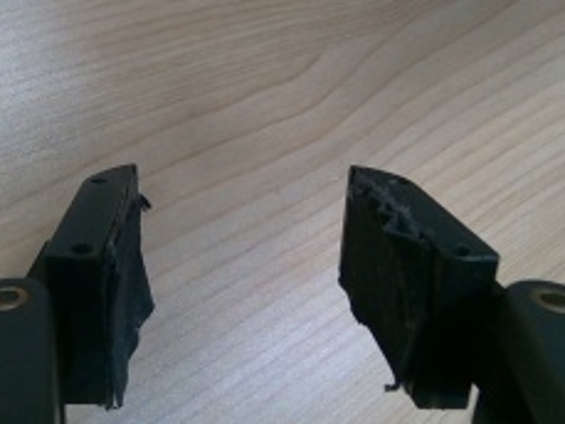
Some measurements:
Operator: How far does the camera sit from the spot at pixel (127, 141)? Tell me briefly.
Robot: I'd estimate 12.5 cm.
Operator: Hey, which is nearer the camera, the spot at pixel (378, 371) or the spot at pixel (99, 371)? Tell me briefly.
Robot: That would be the spot at pixel (99, 371).
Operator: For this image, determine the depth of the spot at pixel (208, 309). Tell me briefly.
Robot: It's 13.7 cm away.
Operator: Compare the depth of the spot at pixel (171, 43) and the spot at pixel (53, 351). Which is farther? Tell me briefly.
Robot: Looks like the spot at pixel (171, 43).
